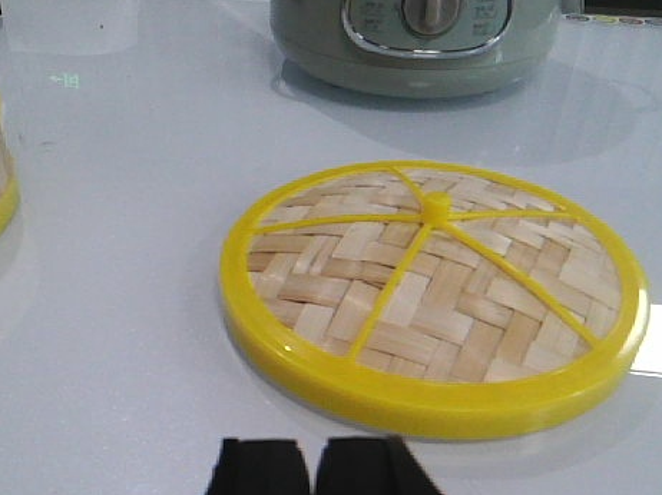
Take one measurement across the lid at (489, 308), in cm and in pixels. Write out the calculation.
Actual size ≈ 20.3 cm
Edges: (221, 264), (643, 334)
Size in pixels = √((643 − 221)² + (334 − 264)²) = 428 px
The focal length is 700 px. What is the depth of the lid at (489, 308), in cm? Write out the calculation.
Distance = focal length × actual size ÷ size in pixels = 700 × 20.3 ÷ 428 = 33.2 cm
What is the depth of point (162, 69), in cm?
62.2
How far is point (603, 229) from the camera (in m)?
0.392
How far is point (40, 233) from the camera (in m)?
0.411
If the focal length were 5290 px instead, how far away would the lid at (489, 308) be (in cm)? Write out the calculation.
Distance = focal length × actual size ÷ size in pixels = 5290 × 20.3 ÷ 428 = 250.9 cm
